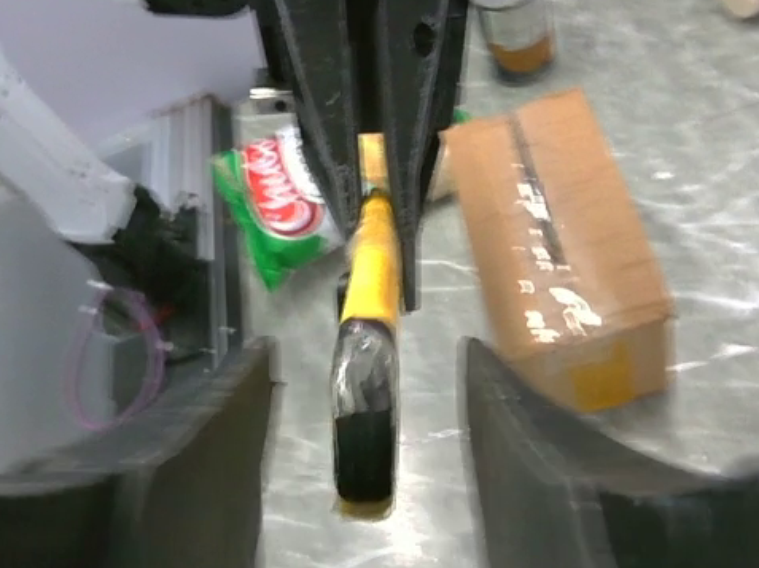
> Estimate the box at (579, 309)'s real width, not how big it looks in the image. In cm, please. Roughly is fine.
Roughly 11 centimetres.
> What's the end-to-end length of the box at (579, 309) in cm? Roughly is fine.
Roughly 24 centimetres.
